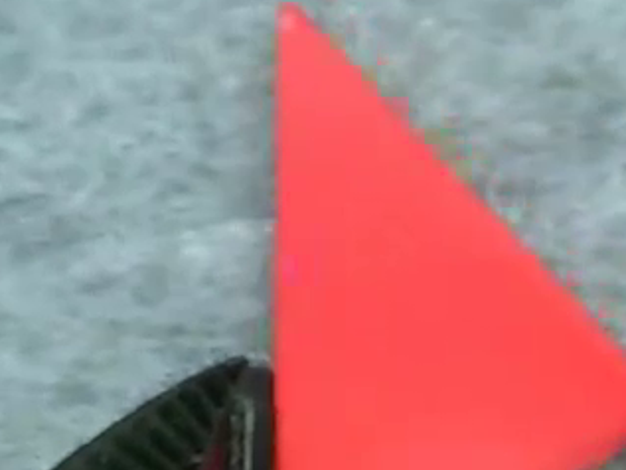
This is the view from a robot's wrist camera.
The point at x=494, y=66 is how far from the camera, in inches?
3.9 inches, roughly.
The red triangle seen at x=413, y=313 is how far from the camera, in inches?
4.1 inches, roughly.
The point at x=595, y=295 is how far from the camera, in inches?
4.3 inches, roughly.
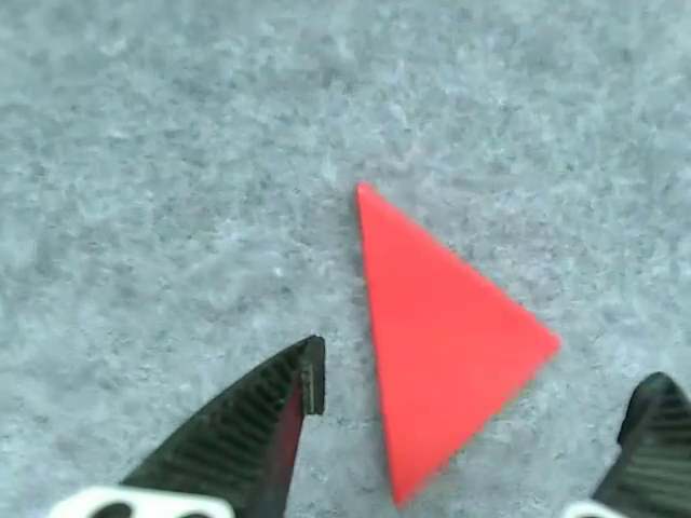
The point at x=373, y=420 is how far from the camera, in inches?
5.6 inches, roughly.
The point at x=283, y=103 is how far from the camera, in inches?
4.5 inches, roughly.
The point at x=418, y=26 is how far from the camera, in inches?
4.4 inches, roughly.
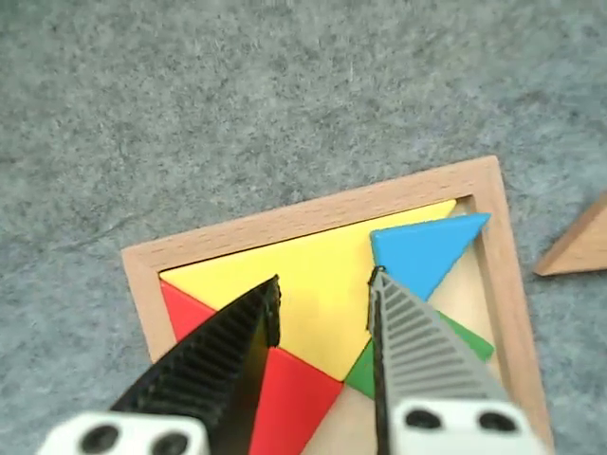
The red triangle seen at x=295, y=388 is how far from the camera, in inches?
5.5 inches, roughly.
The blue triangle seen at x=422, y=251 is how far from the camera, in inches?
5.0 inches, roughly.
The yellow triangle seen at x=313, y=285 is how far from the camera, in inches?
5.3 inches, roughly.
